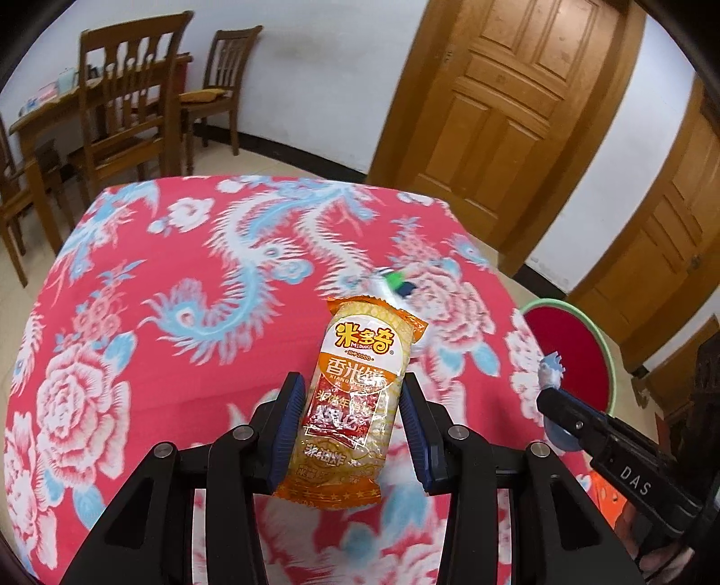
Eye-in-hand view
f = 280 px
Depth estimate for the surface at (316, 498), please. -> 9.3 cm
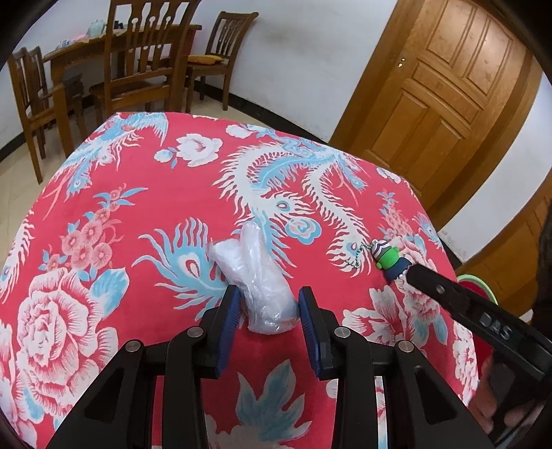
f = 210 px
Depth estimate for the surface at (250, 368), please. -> 11.7 cm
